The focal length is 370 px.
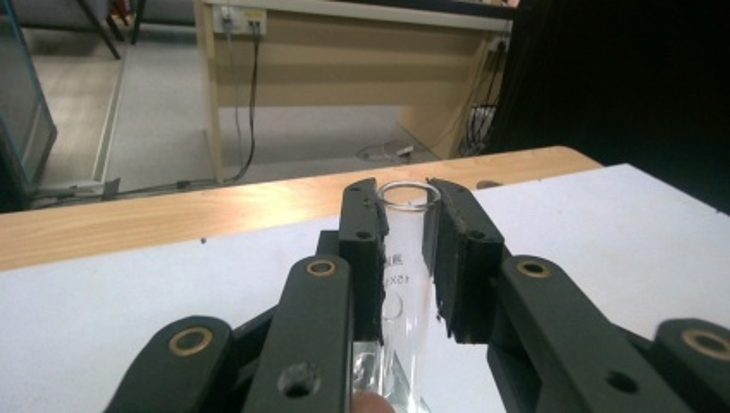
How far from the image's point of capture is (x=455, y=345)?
250 mm

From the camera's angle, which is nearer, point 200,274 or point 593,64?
point 200,274

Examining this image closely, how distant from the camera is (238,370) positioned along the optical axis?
0.061 m

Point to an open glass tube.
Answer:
(405, 258)

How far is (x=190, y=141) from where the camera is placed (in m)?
1.836

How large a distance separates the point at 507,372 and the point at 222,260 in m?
0.249

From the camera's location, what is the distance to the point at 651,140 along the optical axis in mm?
1093

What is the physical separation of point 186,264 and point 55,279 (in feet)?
0.261

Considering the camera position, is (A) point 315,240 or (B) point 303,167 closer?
(A) point 315,240

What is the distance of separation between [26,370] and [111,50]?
10.892 ft

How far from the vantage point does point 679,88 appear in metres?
1.019

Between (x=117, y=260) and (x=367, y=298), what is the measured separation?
0.258 meters

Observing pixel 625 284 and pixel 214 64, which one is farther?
pixel 214 64

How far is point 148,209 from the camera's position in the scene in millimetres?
352

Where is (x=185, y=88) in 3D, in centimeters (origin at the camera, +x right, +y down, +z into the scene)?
(-116.9, -76.9, 244.0)

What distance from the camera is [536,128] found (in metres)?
1.393

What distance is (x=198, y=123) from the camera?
2.020m

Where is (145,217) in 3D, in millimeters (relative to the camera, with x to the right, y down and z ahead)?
(-200, 11, 341)
